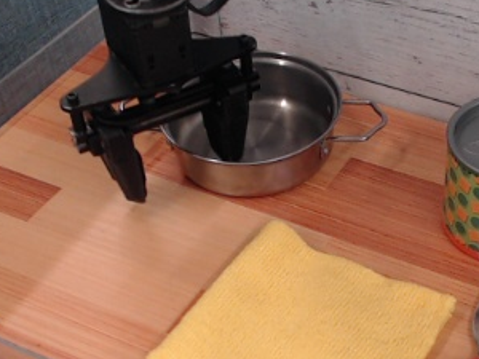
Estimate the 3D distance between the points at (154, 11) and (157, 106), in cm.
6.4
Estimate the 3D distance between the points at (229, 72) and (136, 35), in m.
0.061
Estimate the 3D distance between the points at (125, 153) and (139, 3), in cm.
7.8
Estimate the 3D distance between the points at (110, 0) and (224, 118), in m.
0.090
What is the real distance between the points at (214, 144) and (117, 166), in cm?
7.0
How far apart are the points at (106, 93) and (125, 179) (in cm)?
4.7
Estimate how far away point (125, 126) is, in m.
0.474
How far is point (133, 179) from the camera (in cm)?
49.1
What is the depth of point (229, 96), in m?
0.491
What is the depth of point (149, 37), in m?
0.448
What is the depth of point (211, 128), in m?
0.527
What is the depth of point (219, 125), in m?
0.513
